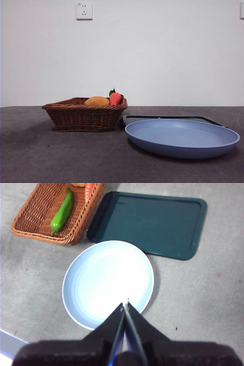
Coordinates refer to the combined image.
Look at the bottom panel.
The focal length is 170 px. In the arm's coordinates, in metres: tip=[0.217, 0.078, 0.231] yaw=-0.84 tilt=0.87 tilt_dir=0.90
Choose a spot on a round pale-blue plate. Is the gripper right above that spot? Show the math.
Round pale-blue plate: at (76, 289)
Going straight down, the gripper lands at: (147, 344)
Offset right in the image: about -0.156 m
Offset up in the image: about 0.117 m
Image right, in the arm's axes = (cos(yaw), sin(yaw)) = (cos(-0.84), sin(-0.84)) = (0.667, -0.745)
Image up, in the arm's axes = (-sin(yaw), cos(yaw)) = (0.745, 0.667)
Move = offset right * image right + offset up * image up = -0.156 * (0.667, -0.745) + 0.117 * (0.745, 0.667) = (-0.017, 0.194) m
Goal = tip + move = (0.217, 0.078) + (-0.017, 0.194) = (0.200, 0.272) m
Distance to move = sqrt((-0.017)^2 + 0.194^2) = 0.195 m
Lined up (within 0.02 m)? 0.195 >= 0.02, so no
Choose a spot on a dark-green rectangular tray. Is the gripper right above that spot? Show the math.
Dark-green rectangular tray: at (175, 221)
Going straight down, the gripper lands at: (147, 344)
Offset right in the image: about 0.080 m
Offset up in the image: about 0.261 m
Image right, in the arm's axes = (cos(yaw), sin(yaw)) = (cos(-0.84), sin(-0.84)) = (0.667, -0.745)
Image up, in the arm's axes = (-sin(yaw), cos(yaw)) = (0.745, 0.667)
Move = offset right * image right + offset up * image up = 0.080 * (0.667, -0.745) + 0.261 * (0.745, 0.667) = (0.248, 0.114) m
Goal = tip + move = (0.217, 0.078) + (0.248, 0.114) = (0.465, 0.192) m
Distance to move = sqrt(0.248^2 + 0.114^2) = 0.273 m
Lined up (within 0.02 m)? 0.273 >= 0.02, so no
